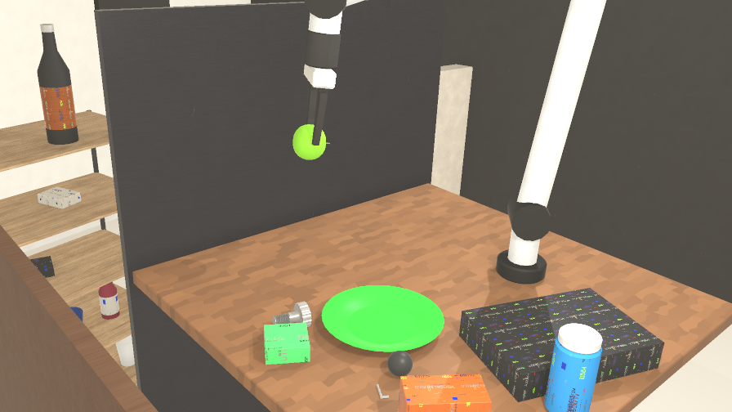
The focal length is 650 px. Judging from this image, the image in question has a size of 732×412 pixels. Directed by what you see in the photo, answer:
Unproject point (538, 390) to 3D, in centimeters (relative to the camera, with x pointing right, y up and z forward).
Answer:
(27.8, -29.6, 104.4)

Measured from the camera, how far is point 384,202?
1.795m

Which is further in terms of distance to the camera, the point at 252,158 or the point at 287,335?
the point at 252,158

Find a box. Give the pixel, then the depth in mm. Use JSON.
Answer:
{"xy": [534, 330], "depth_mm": 1133}

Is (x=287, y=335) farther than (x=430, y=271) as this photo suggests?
No

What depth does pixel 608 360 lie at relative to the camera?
3.543 ft

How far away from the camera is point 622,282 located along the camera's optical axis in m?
1.423

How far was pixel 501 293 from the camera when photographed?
135.9cm

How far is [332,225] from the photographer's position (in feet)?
5.380

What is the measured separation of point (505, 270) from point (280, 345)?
547 mm

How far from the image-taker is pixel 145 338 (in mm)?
1452

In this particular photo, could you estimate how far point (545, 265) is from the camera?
1.410 meters

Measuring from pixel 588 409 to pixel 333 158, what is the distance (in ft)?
2.946

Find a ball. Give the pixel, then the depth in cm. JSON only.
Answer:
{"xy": [399, 363], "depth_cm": 106.4}

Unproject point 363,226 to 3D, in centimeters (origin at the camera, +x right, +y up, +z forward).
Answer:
(-0.7, -5.2, 163.8)

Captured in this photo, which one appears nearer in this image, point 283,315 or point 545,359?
point 545,359

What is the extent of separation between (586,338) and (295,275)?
0.644m

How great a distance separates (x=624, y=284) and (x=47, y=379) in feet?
3.758

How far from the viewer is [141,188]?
4.372ft

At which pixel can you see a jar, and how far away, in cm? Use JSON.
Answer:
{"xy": [573, 369], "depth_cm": 96.1}
